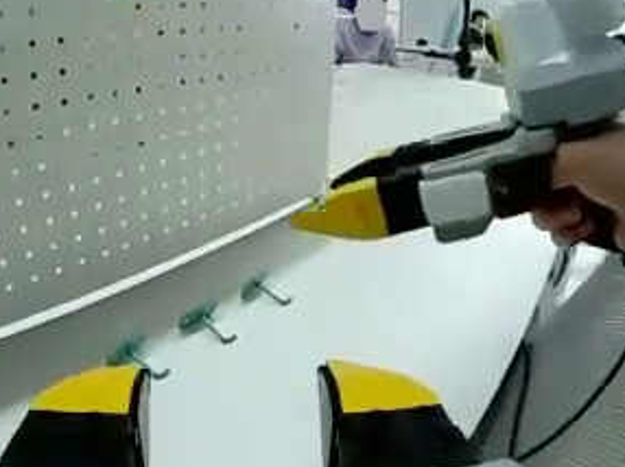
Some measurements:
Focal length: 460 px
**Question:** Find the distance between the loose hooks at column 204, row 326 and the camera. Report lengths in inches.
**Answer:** The camera is 16.4 in from the loose hooks at column 204, row 326.

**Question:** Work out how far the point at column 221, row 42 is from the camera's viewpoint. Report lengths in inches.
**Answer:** I'd say 17.3 in.

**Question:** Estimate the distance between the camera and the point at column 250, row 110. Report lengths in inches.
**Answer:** 20.2 in or so.

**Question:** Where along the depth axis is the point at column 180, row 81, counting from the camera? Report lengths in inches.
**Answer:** That's 16.4 in.

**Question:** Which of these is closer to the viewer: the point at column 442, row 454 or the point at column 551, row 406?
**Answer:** The point at column 442, row 454 sits closer.

